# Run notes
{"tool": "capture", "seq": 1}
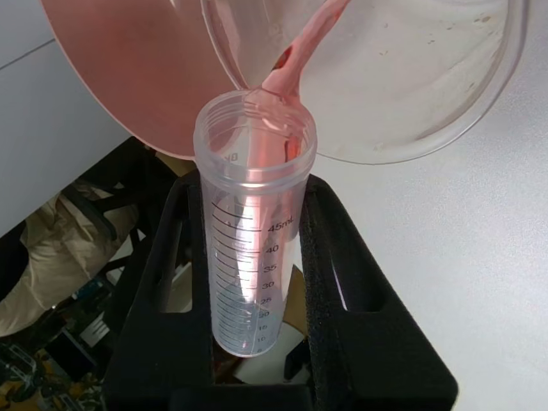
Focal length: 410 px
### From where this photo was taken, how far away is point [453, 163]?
Roughly 0.237 m

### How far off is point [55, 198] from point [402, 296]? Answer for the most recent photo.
Roughly 0.972 m

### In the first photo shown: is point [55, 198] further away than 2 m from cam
No

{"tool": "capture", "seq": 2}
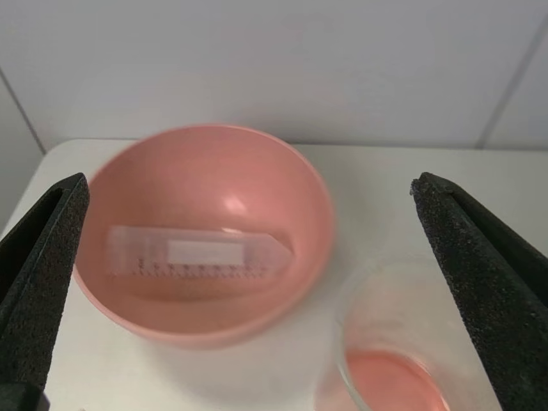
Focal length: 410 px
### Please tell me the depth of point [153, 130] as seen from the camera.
Roughly 0.373 m

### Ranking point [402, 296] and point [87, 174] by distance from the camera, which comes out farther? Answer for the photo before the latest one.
Point [87, 174]

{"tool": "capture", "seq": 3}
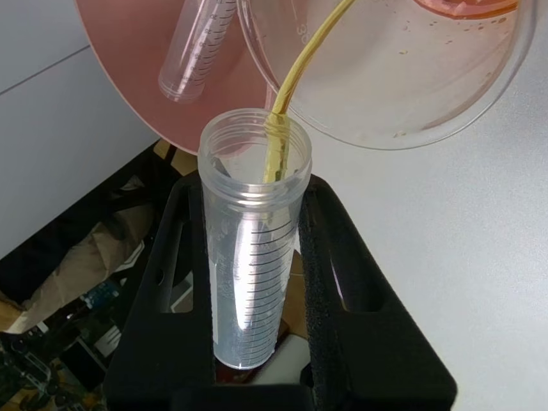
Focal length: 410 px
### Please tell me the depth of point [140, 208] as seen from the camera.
Roughly 1.137 m

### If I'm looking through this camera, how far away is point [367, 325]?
Roughly 0.079 m

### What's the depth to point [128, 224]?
Roughly 1.114 m

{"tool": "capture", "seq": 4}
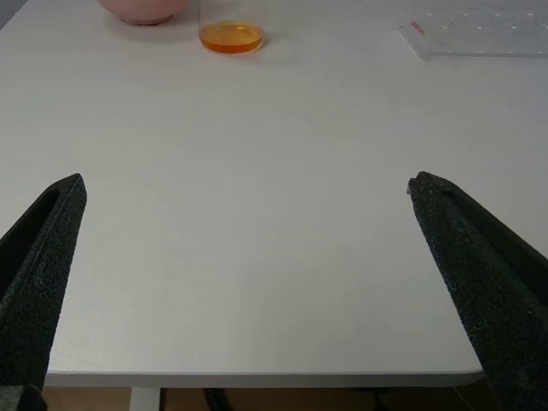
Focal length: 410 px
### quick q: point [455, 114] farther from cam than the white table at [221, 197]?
Yes

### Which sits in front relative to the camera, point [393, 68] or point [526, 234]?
Point [526, 234]

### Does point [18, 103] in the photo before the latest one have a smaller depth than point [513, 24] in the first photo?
No

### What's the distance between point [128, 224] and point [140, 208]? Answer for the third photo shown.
Roughly 0.057 m

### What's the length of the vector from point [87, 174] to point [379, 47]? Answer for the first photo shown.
Roughly 0.906 m

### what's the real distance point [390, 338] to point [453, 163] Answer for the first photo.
Roughly 0.183 m

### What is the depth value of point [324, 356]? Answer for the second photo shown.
Roughly 0.262 m

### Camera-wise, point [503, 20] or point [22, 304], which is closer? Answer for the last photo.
Point [22, 304]

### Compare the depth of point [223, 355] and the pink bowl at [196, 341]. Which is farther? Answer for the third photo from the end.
Point [223, 355]

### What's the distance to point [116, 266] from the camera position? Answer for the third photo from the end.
Roughly 0.249 m

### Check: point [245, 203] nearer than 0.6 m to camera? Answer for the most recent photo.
Yes

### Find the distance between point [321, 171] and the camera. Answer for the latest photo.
Roughly 0.324 m

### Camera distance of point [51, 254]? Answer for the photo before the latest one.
Roughly 1.038 m

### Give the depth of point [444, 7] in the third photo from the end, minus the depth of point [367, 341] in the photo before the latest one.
0.209 m

